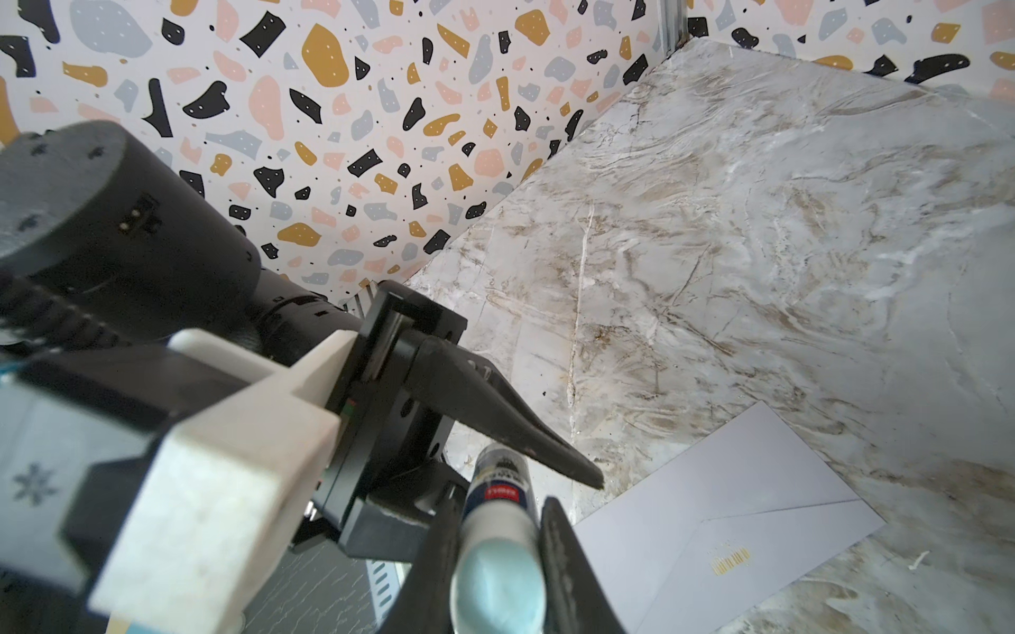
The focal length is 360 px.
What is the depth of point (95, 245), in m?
0.106
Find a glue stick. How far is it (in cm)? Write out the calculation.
Position in the image: (498, 586)
Opposite edges: (460, 538), (537, 538)
Apparent size = 537 - 460 = 77 px
Real size ≈ 1.7 cm
Depth = focal length · real size / apparent size = 360 · 1.7 / 77 = 7.9 cm
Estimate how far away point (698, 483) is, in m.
0.331
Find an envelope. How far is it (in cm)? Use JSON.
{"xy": [745, 513], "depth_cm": 30.7}
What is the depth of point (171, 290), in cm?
12.7
